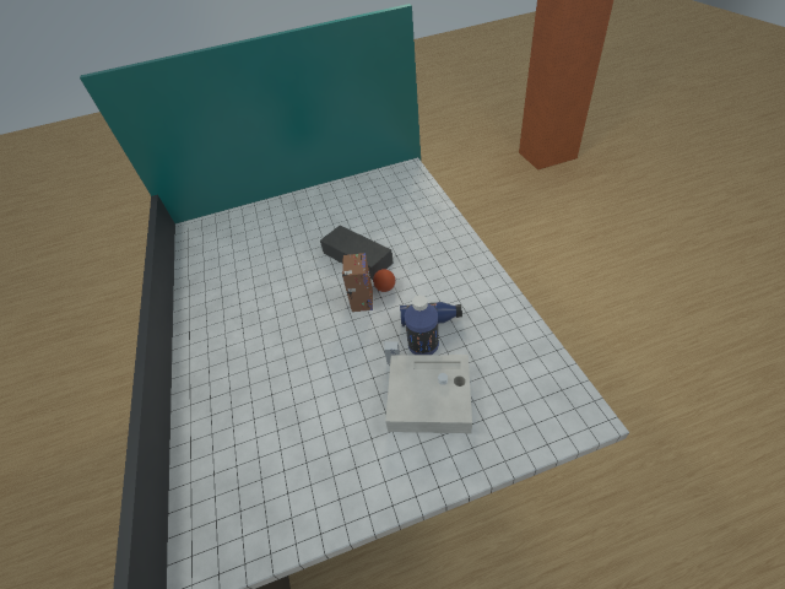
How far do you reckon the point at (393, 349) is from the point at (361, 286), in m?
0.18
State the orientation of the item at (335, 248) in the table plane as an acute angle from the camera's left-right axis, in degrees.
40
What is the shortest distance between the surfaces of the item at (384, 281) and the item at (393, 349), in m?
0.18
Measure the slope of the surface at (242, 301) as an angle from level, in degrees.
0
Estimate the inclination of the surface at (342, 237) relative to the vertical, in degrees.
90
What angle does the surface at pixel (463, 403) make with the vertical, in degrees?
90
